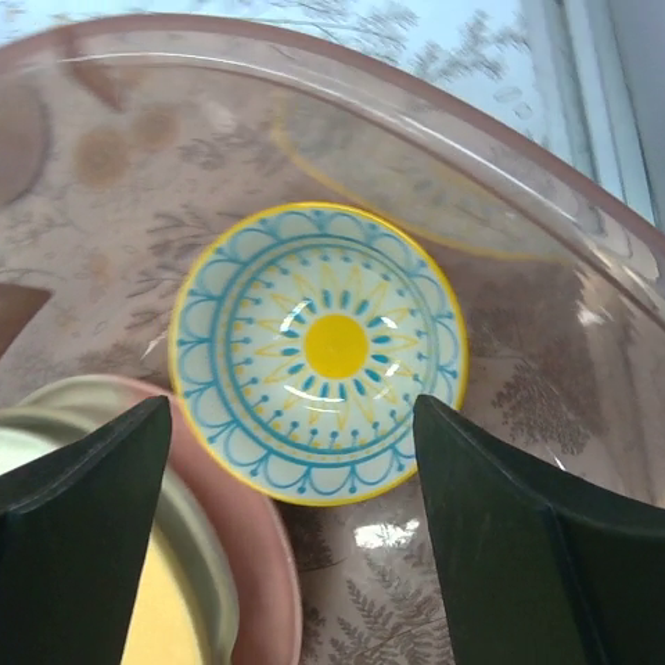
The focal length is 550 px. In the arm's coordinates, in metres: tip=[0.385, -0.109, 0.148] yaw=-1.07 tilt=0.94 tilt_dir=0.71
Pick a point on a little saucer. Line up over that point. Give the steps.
Little saucer: pixel (315, 319)
Spot straight below the gripper: (360, 388)
Error right in the image: about -0.021 m
Error up in the image: about 0.033 m
Image right, in the arm's axes = (cos(yaw), sin(yaw)) = (cos(-1.07), sin(-1.07)) = (0.480, -0.877)
Image up, in the arm's axes = (-sin(yaw), cos(yaw)) = (0.877, 0.480)
Move = error right * image right + error up * image up = -0.021 * (0.480, -0.877) + 0.033 * (0.877, 0.480) = (0.019, 0.034) m
Goal = tip + move = (0.385, -0.109) + (0.019, 0.034) = (0.404, -0.075) m
Length of the move = sqrt(0.019^2 + 0.034^2) = 0.039 m
Lined up before the move (within 0.02 m)? 0.039 >= 0.02, so no
